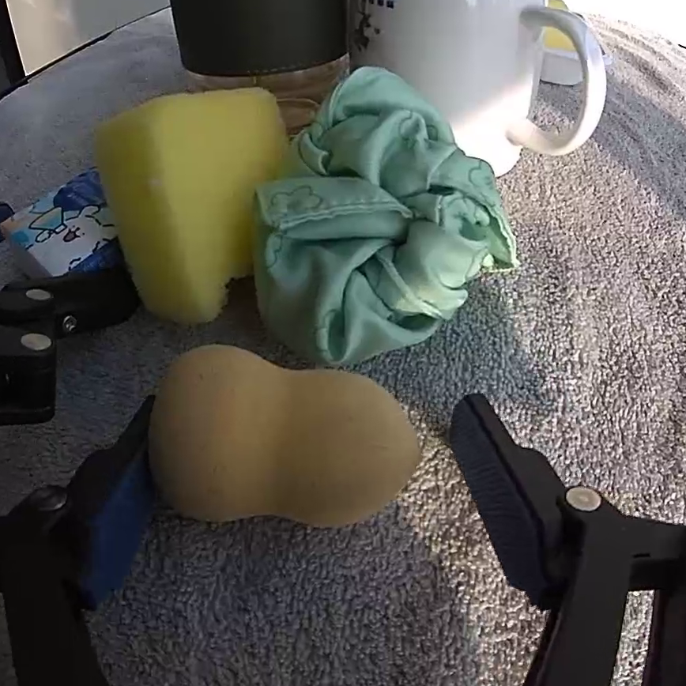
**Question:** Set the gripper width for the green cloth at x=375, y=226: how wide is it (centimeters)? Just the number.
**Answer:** 7.0

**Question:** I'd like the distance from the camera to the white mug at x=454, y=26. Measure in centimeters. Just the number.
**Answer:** 15.8

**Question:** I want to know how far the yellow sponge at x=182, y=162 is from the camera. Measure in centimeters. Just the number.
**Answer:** 11.9

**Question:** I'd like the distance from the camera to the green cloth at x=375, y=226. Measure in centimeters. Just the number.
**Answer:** 11.9

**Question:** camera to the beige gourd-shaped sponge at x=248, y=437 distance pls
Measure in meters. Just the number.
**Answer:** 0.087

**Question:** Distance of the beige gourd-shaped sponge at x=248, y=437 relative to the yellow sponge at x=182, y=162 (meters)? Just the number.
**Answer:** 0.071

